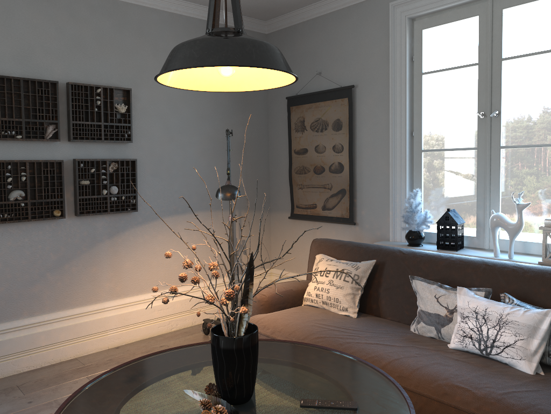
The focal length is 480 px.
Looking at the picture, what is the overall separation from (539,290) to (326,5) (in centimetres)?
280

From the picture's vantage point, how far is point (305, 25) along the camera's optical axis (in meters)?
4.24

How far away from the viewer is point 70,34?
3.42 metres

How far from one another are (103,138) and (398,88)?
7.32ft

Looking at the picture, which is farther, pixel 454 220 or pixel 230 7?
pixel 230 7

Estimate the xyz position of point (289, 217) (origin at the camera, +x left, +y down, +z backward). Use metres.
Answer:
(-0.13, 0.13, -4.49)

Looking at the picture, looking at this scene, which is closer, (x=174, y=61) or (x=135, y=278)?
(x=174, y=61)

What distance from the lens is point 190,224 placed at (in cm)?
415

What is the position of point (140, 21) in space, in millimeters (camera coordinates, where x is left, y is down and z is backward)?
(1066, -1436, -3760)

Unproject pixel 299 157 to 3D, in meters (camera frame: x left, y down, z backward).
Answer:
(-0.22, -0.43, -4.35)

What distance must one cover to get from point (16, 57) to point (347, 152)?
250 cm

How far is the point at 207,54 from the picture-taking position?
1.47 m

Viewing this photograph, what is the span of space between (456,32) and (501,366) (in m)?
2.21

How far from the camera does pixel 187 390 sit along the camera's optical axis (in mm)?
1846

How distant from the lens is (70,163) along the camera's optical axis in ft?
11.3

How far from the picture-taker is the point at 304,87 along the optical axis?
14.1ft

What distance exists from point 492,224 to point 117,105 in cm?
274

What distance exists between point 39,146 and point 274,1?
218cm

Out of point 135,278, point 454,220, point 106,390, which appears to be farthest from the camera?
point 135,278

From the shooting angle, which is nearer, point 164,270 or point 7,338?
point 7,338

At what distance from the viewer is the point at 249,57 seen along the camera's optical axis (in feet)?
4.87

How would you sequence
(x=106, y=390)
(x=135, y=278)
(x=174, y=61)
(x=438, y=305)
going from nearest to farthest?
1. (x=174, y=61)
2. (x=106, y=390)
3. (x=438, y=305)
4. (x=135, y=278)

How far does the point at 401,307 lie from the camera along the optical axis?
2.90m
